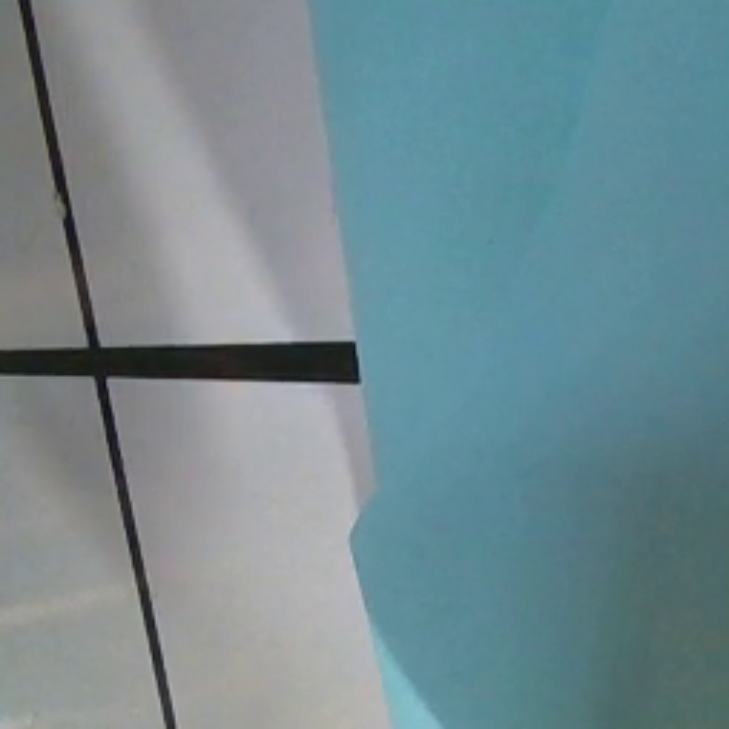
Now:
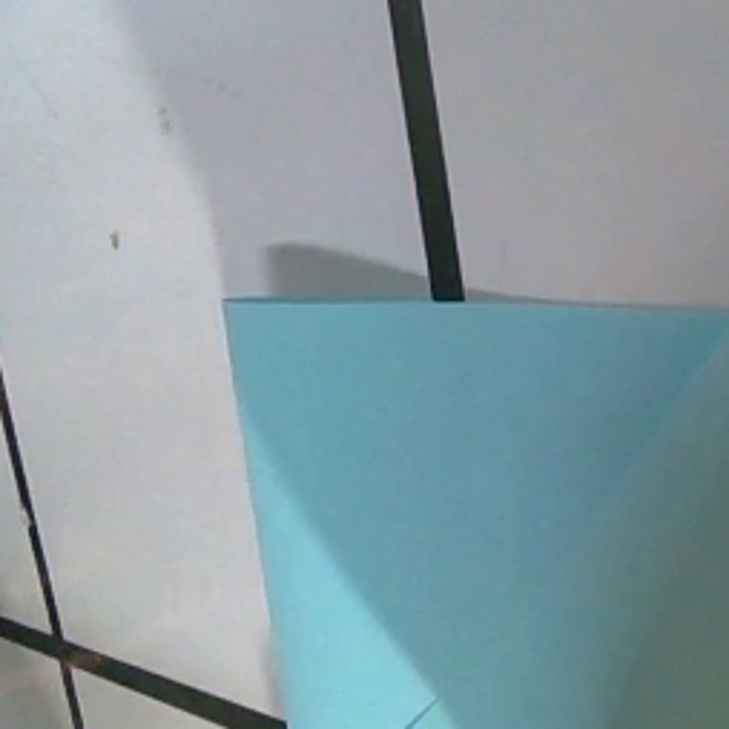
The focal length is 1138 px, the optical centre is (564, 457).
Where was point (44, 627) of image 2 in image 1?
[80, 341]
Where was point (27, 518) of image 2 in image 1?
[62, 207]
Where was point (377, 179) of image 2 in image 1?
out of view
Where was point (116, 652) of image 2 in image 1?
[155, 339]
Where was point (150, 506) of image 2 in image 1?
[197, 123]
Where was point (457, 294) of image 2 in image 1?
out of view
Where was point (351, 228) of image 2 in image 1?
out of view
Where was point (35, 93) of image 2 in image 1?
out of view
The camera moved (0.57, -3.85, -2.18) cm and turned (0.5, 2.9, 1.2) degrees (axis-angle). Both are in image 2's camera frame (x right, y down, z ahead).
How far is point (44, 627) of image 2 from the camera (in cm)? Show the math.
In image 1: (80, 341)
Lens distortion: small
Corrected for the turn = (80, 341) rotated by (-0.5, -2.9, -1.2) degrees = (9, 359)
Disparity in y = 359 - 627 = -268 px
Pixels from centre = 359 - 457 = -98 px
Depth = (focal length × move down - pixels from centre × move ahead) / disparity = (1138 × (-3.85) - (-98) × (-2.18)) / (-268) = (-4381.3 - 213.64) / (-268) = -4594.94 / (-268) = 17.1 cm
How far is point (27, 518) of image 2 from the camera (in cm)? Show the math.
In image 1: (62, 207)
Lens distortion: small
Corrected for the turn = (62, 207) rotated by (-0.5, -2.9, -1.2) degrees = (-13, 223)
Disparity in y = 223 - 518 = -295 px
Pixels from centre = 223 - 457 = -234 px
Depth = (focal length × move down - pixels from centre × move ahead) / disparity = (1138 × (-3.85) - (-234) × (-2.18)) / (-295) = (-4381.3 - 510.12) / (-295) = -4891.42 / (-295) = 16.6 cm
